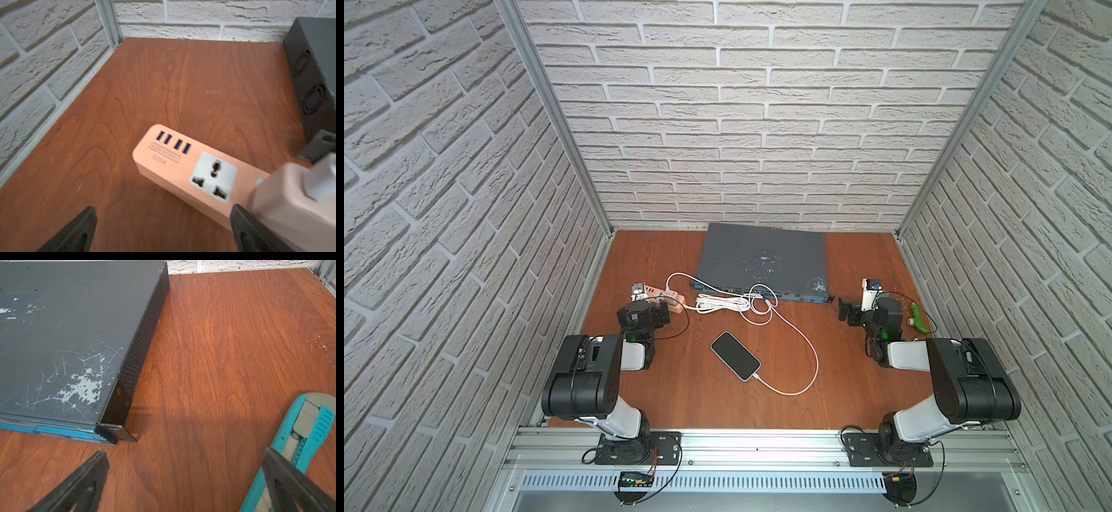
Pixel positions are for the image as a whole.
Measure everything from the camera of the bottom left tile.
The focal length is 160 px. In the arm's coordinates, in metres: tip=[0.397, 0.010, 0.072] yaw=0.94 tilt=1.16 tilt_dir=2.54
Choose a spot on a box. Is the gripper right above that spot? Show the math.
Box: pixel (39, 338)
Spot straight below the gripper: (191, 477)
Error right in the image ≈ -0.181 m
Error up in the image ≈ 0.126 m
Image right, in the arm's axes = (cos(yaw), sin(yaw)) = (cos(0.94), sin(0.94)) = (0.590, 0.808)
Image up, in the arm's axes = (-sin(yaw), cos(yaw)) = (-0.808, 0.590)
Move = error right × image right + error up × image up = -0.181 × (0.590, 0.808) + 0.126 × (-0.808, 0.590) = (-0.209, -0.072) m
Goal = tip + move = (0.397, 0.010) + (-0.209, -0.072) = (0.188, -0.062) m
Distance to move = √((-0.209)² + (-0.072)²) = 0.221 m
Lined up (within 0.02 m)? 0.221 ≥ 0.02, so no
